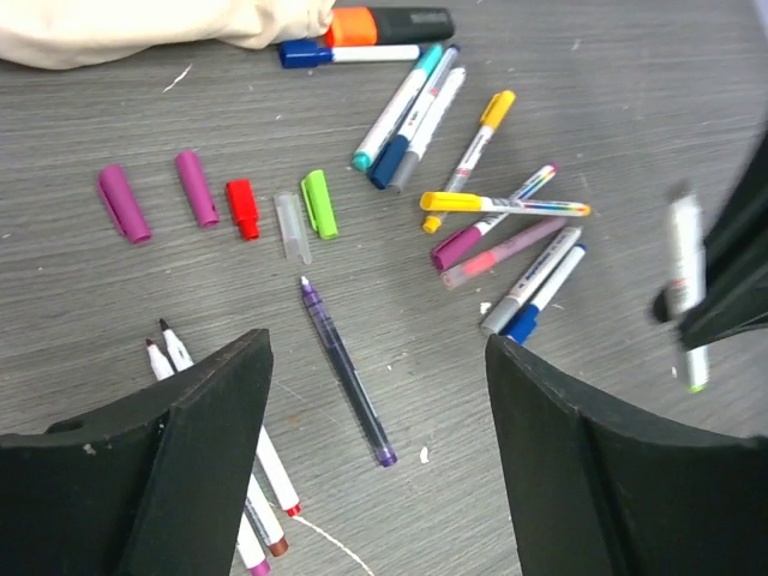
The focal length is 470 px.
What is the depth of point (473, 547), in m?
0.285
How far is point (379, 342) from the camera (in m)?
0.290
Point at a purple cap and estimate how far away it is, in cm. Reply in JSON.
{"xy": [124, 202], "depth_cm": 24.3}
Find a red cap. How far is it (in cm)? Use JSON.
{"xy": [241, 208], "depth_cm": 26.4}
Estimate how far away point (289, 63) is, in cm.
30.0
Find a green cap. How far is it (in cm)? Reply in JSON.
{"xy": [318, 202], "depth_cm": 28.4}
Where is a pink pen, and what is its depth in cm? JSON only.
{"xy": [483, 263], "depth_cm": 31.9}
